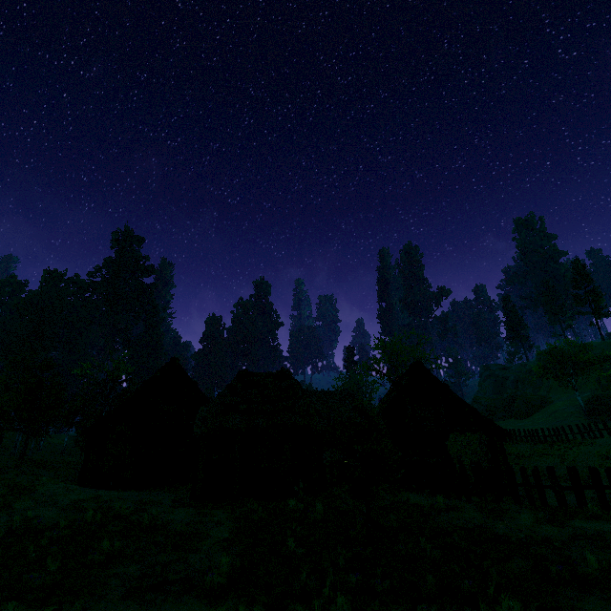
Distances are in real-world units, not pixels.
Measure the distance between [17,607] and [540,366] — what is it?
170ft

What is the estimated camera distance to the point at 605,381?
48000 mm

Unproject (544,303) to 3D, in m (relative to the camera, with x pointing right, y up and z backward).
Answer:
(53.77, 0.54, -68.69)

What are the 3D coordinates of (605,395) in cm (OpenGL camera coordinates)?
(3885, -1167, -3953)

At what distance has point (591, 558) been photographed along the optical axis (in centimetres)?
623

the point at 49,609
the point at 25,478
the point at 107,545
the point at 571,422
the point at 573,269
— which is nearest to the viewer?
the point at 49,609

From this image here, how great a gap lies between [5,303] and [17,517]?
94.6m

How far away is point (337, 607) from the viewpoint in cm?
510

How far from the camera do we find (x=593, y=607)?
5.26 m

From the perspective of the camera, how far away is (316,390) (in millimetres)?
48156

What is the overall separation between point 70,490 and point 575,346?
52.0 meters

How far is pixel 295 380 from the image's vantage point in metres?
19.8

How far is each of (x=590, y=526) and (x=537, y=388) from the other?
6343 centimetres

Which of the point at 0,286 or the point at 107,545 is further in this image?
the point at 0,286

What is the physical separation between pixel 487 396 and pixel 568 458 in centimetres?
4691

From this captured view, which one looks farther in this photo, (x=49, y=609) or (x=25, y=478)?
(x=25, y=478)

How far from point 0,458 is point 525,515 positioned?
37.2 m

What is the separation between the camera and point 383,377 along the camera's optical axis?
48.7m

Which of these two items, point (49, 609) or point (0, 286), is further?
point (0, 286)

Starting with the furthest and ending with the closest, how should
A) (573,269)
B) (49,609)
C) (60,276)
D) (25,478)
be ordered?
1. (60,276)
2. (573,269)
3. (25,478)
4. (49,609)

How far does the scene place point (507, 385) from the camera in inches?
2576

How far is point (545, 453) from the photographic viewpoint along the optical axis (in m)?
26.0

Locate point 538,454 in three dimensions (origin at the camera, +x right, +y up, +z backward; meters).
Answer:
(20.16, -12.91, -26.39)
